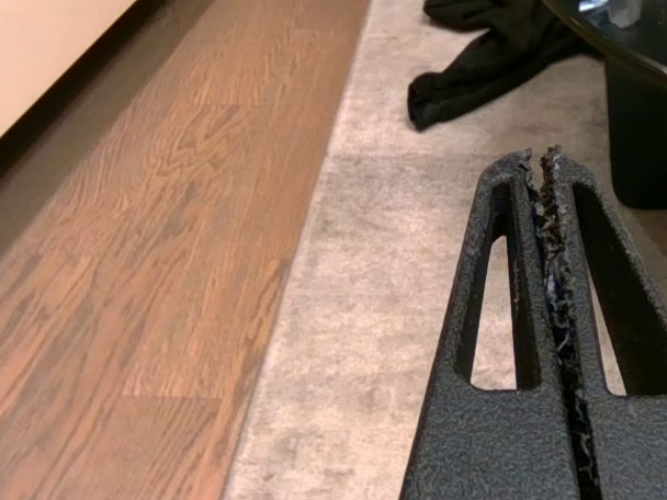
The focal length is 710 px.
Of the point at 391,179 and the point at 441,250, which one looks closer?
the point at 441,250

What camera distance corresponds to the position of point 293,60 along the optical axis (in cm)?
147.2

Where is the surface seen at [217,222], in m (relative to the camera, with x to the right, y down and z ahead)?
(-0.169, -0.045, 1.145)

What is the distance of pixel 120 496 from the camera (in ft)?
2.787

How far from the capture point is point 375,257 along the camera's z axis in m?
1.041

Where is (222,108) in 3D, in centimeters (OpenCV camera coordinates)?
(-20.0, -26.4, 137.7)

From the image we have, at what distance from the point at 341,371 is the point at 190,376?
0.612ft

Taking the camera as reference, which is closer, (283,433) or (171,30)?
(283,433)

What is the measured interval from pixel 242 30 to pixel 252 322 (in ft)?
2.733

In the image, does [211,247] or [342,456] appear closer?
[342,456]

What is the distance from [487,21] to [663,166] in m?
0.496

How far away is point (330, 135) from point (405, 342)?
1.559 ft

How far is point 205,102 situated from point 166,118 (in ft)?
0.254

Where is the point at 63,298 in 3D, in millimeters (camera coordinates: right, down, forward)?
(-360, 63, 1075)

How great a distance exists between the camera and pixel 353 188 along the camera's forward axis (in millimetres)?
1156

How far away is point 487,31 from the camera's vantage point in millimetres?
1369

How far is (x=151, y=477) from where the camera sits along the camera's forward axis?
2.812ft

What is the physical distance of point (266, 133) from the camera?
1298mm

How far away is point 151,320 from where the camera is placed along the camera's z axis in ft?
3.353

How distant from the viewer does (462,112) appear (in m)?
1.263

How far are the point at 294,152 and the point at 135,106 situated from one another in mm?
353

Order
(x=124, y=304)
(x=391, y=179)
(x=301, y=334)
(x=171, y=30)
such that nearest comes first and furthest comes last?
(x=301, y=334) < (x=124, y=304) < (x=391, y=179) < (x=171, y=30)

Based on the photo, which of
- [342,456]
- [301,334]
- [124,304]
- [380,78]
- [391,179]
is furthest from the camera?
[380,78]
